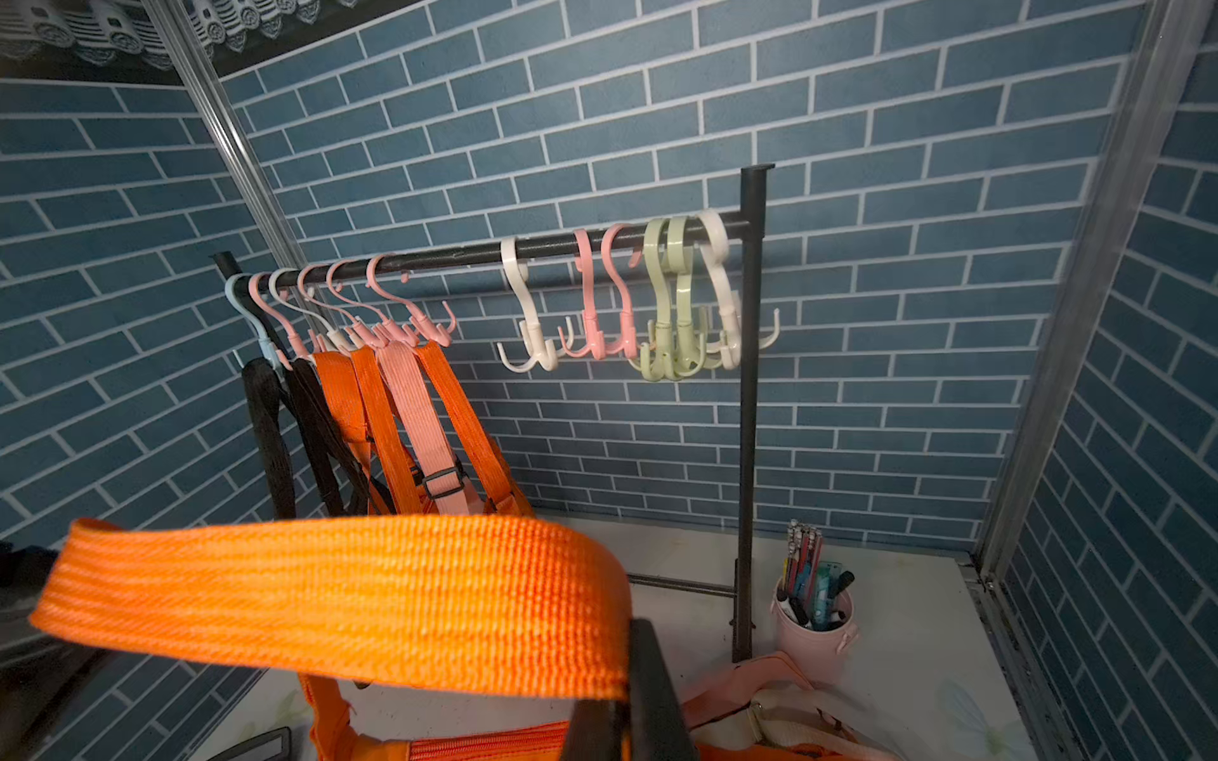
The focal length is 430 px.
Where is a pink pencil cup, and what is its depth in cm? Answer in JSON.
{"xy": [818, 651], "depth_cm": 54.8}
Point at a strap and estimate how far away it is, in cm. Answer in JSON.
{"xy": [488, 461], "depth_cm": 52.2}
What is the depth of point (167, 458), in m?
0.669
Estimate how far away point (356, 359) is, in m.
0.503
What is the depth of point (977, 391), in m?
0.589
